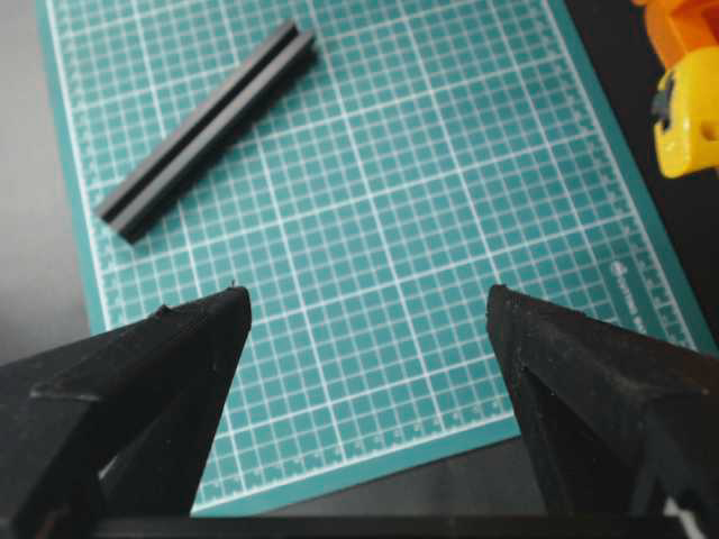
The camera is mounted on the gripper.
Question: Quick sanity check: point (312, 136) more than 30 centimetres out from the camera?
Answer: yes

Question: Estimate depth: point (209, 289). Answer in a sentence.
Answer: Measured from the camera, point (209, 289) is 37.3 centimetres away.

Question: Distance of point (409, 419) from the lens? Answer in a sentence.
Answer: Along the camera's viewing axis, point (409, 419) is 34.9 centimetres out.

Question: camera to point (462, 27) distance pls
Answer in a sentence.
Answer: Point (462, 27) lies at roughly 40.4 centimetres from the camera.

